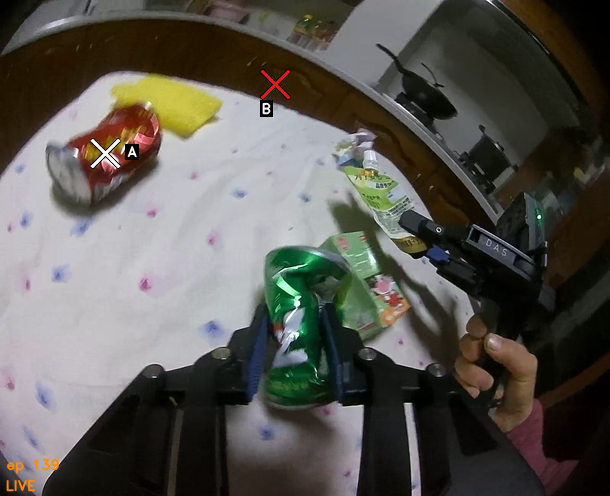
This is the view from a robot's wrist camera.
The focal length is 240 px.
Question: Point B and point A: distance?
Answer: I'd say 99.1 cm.

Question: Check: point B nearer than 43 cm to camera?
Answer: No.

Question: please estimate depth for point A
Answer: The depth is 11.5 cm.

